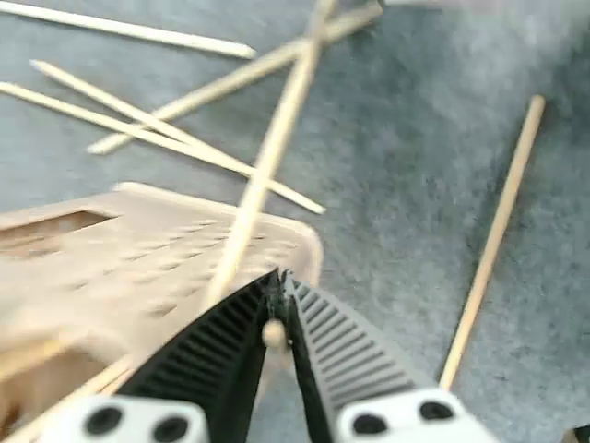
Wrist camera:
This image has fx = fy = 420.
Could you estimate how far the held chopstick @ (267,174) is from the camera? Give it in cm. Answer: 23.2 centimetres
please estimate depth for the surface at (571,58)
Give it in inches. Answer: 7.2 inches
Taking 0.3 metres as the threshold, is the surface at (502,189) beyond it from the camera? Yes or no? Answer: No
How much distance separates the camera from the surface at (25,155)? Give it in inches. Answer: 11.0 inches
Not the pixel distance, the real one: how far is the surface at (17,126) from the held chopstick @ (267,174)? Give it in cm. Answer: 17.6 centimetres
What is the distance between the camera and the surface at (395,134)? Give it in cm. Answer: 21.0 centimetres
